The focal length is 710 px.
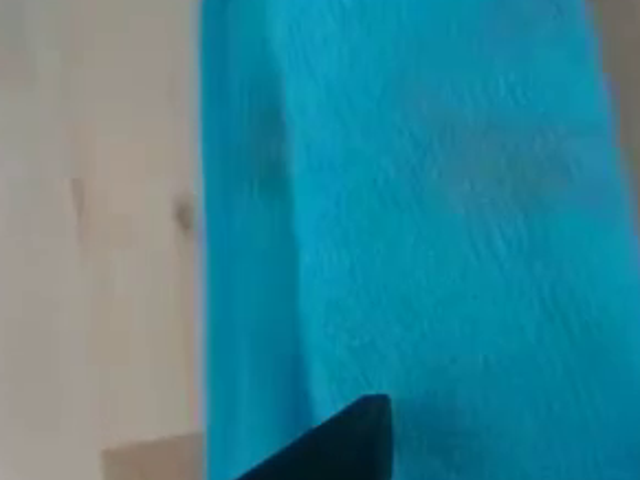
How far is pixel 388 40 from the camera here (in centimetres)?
13.7

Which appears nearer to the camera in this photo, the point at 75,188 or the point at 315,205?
the point at 315,205

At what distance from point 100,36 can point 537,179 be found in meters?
0.125

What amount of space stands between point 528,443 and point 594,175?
1.86 inches

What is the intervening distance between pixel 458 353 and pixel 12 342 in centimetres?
13.1

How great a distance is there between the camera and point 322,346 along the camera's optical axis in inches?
5.17

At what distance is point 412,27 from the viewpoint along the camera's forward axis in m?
0.135

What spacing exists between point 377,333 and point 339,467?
48 millimetres

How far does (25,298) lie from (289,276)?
93 mm

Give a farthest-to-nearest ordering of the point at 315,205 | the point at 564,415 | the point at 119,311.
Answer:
the point at 119,311 → the point at 315,205 → the point at 564,415

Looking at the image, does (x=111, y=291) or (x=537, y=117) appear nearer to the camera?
(x=537, y=117)

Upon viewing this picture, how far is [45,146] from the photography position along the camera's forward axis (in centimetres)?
20.3

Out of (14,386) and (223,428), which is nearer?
(223,428)

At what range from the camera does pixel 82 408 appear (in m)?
0.186

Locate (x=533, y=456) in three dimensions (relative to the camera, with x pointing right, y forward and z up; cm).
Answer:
(3.5, 11.1, -3.6)

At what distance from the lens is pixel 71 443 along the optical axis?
0.187 meters

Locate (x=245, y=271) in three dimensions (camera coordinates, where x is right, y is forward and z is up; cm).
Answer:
(-1.4, 15.0, -0.7)

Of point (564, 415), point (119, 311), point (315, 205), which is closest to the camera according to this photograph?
point (564, 415)

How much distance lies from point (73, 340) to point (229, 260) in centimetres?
5.8

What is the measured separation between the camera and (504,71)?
12.7 centimetres

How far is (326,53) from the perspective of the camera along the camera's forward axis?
0.464ft

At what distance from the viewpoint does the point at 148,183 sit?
18.3 cm

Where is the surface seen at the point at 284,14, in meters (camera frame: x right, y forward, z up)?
(-0.006, 0.146, 0.043)
